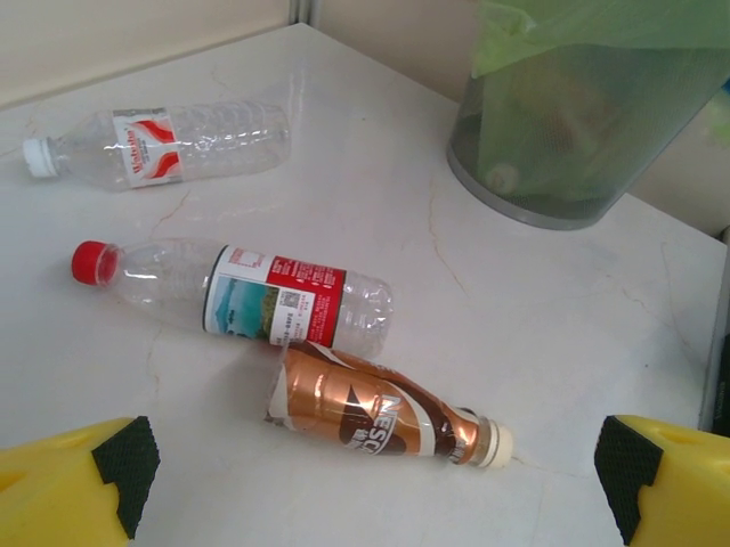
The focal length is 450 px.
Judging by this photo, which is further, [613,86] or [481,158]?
[481,158]

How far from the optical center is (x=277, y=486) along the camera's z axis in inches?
11.01

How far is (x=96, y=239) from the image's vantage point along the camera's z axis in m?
0.376

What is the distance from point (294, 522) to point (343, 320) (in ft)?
0.418

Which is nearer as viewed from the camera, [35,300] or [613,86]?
[35,300]

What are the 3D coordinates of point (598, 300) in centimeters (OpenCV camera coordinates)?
(23.1, 2.7, 44.4)

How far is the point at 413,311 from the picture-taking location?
39.0 cm

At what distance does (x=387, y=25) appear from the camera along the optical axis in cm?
70.6

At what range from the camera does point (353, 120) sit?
22.63 inches

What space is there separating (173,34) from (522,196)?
51.0 centimetres

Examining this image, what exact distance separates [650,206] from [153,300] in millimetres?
590

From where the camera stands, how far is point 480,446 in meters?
0.288

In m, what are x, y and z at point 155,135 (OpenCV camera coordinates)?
(-0.183, -0.120, 0.389)

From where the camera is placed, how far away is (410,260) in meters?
0.430

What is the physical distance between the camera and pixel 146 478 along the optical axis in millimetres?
93

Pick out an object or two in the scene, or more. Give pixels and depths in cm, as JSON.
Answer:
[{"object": "brown bottle", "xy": [376, 410], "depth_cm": 26.5}, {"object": "red-capped bottle", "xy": [252, 299], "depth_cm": 30.3}, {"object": "white-capped bottle", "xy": [160, 145], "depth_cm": 39.0}, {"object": "table", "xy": [548, 331], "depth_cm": 40.4}]

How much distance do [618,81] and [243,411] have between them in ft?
1.304

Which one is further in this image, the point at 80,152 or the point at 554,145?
the point at 554,145
